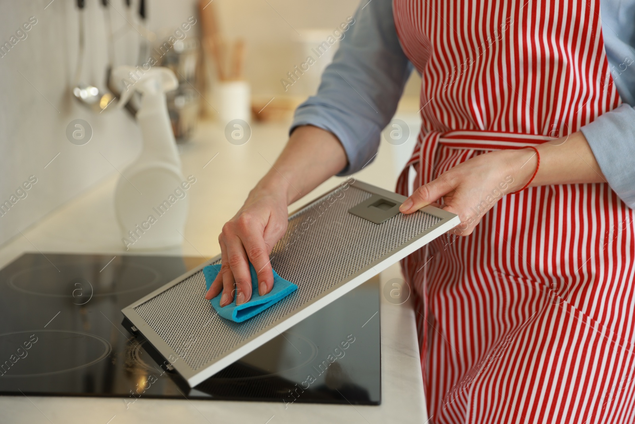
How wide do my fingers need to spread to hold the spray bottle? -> About 11.6 cm.
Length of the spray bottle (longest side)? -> About 28.0 cm.
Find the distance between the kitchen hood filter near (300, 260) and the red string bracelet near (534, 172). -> About 28.4 cm.
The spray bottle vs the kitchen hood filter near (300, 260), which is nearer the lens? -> The kitchen hood filter.
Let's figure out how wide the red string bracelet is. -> About 5.3 cm.
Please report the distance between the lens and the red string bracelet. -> About 94.3 cm.
